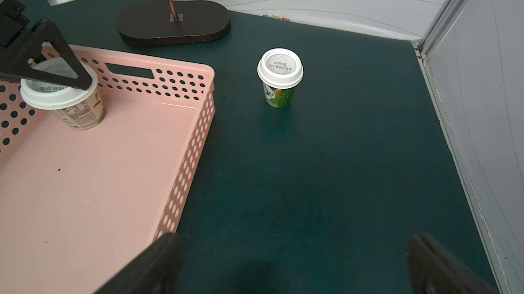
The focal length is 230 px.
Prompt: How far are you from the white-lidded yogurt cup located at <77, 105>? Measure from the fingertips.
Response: 0.349 m

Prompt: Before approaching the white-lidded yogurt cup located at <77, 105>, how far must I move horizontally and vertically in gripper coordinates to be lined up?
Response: left: 0.277 m and down: 0.038 m

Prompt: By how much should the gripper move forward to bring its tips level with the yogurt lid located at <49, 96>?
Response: 0.194 m

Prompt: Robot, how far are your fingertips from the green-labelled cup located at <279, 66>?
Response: 0.310 m

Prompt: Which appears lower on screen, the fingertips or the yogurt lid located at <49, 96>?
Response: the fingertips

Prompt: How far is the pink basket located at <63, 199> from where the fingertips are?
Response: 0.347 m

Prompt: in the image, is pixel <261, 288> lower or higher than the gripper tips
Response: lower

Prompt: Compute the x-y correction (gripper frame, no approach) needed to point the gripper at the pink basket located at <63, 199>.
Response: left: 0.284 m and down: 0.131 m

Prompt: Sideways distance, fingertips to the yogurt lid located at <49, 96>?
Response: left: 0.290 m

